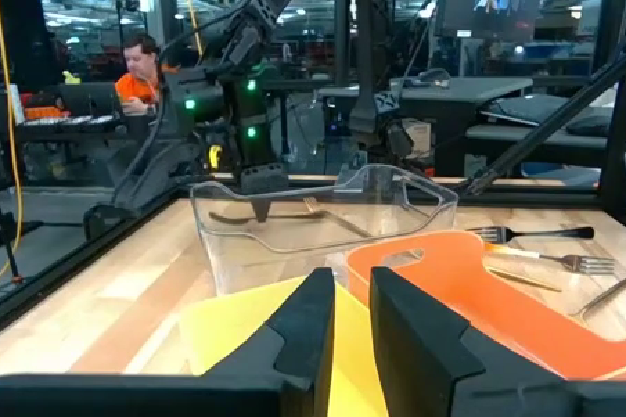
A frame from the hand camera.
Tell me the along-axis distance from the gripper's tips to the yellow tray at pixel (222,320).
Roughly 209mm.
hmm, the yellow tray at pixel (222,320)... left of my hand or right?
Pretty sure it's left.
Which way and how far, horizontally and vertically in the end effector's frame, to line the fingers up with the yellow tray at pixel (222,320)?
It's 79mm to the left and 152mm down.
